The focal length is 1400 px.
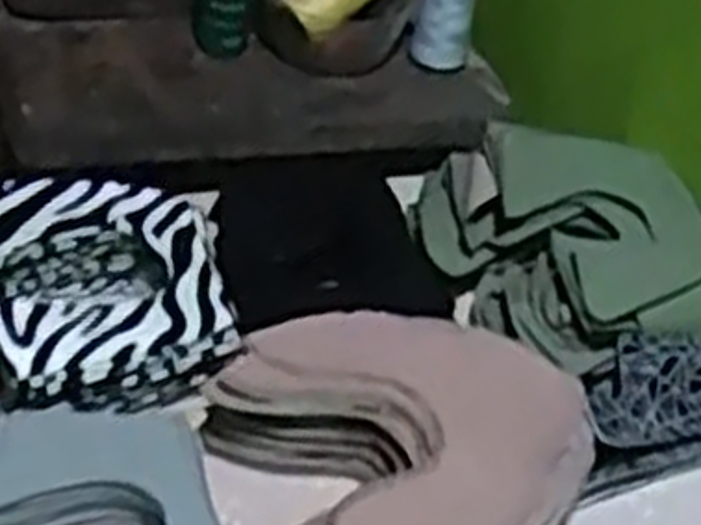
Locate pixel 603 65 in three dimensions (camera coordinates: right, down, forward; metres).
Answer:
(0.183, -0.142, 1.000)

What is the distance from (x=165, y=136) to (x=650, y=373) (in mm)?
394

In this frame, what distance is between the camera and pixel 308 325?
29.65 inches

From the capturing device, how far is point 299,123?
100.4 centimetres

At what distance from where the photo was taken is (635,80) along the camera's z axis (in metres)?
0.964

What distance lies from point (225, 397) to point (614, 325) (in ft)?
0.727

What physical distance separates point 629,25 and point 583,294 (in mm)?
271

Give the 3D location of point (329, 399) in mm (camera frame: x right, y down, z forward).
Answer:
(-11, 70, 725)

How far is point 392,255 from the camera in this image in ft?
2.904

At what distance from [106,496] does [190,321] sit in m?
0.111

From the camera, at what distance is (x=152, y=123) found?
99.7cm

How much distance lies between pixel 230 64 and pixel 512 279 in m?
0.326

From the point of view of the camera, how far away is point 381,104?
41.34 inches

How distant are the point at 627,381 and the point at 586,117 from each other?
0.942 ft

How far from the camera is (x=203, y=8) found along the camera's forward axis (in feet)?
3.450

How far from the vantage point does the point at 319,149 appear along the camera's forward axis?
101.2cm

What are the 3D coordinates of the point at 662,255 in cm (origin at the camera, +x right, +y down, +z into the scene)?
(18.7, -0.5, 83.4)

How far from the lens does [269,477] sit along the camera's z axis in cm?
74.7
